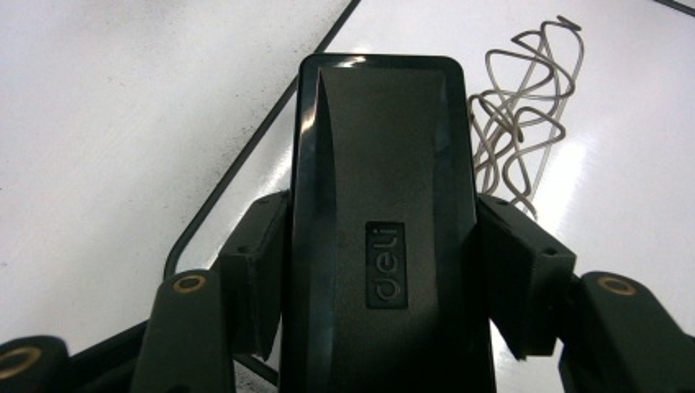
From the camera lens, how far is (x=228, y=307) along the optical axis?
0.066 meters

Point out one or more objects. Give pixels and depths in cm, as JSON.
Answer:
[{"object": "black eraser", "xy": [386, 238], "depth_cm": 7.9}]

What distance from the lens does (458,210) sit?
8.2 centimetres

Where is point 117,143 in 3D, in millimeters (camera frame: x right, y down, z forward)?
(-87, -20, 134)

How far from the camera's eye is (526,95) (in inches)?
5.42

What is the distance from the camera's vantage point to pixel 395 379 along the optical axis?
70 mm

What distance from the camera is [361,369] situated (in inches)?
2.77

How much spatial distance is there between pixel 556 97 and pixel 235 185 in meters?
0.127

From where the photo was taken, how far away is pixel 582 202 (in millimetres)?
125

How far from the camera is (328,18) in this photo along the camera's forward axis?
152mm

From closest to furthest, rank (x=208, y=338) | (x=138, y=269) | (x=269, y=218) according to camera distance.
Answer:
(x=208, y=338)
(x=269, y=218)
(x=138, y=269)

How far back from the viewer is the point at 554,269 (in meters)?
0.064

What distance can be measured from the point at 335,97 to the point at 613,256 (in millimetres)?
108

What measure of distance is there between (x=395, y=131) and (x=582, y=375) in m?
0.060

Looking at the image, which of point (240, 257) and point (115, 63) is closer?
point (240, 257)

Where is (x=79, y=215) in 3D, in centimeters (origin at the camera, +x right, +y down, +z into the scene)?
(-9.5, 0.7, 12.5)

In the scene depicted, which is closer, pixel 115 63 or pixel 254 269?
pixel 254 269

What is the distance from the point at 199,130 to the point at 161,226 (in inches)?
1.53
